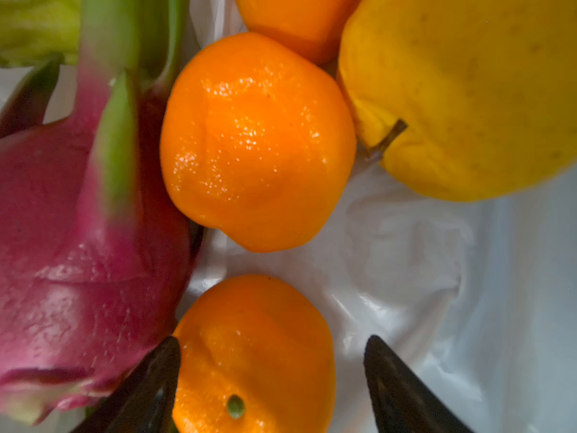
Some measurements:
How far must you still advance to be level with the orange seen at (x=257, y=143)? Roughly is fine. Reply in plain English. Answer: Moving straight along its axis, the tool tip reaches the level of the orange seen at (x=257, y=143) after 0.02m.
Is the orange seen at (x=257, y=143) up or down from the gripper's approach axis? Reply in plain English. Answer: In the tool frame, the vertical direction toward the orange seen at (x=257, y=143) is up.
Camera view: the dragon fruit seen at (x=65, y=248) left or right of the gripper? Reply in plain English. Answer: To line up with the dragon fruit seen at (x=65, y=248), the gripper must shift left.
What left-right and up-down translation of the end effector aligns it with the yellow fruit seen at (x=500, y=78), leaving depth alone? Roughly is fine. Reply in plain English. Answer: To point right at the yellow fruit seen at (x=500, y=78), I need to shift 0.05m right and 0.09m up.
